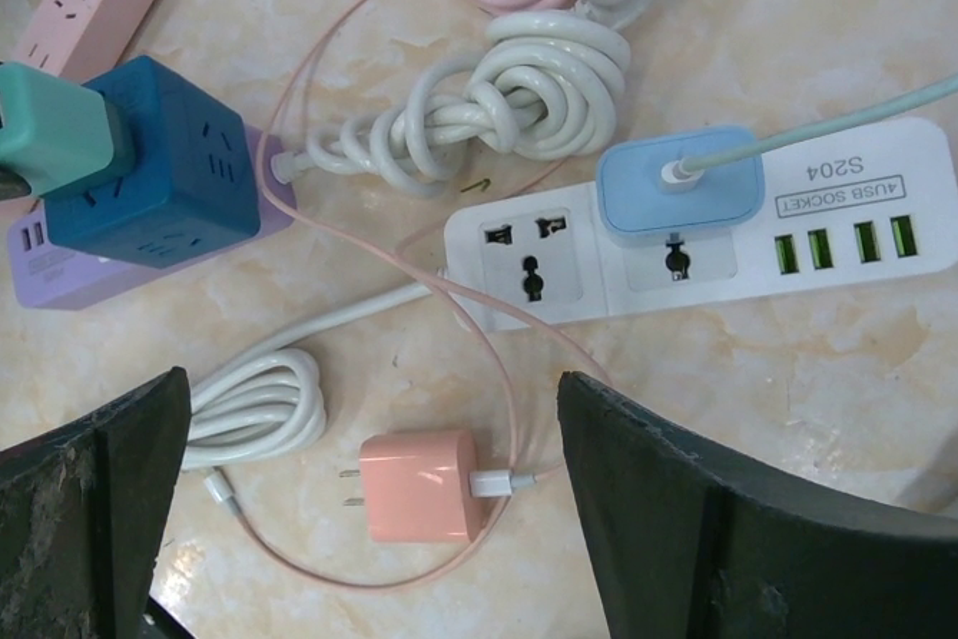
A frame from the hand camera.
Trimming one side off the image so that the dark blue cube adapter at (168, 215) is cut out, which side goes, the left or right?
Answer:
left
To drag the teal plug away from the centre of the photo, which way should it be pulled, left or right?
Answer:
left
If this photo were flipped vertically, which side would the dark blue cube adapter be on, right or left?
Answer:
left
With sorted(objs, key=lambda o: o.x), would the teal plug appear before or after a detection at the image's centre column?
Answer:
before
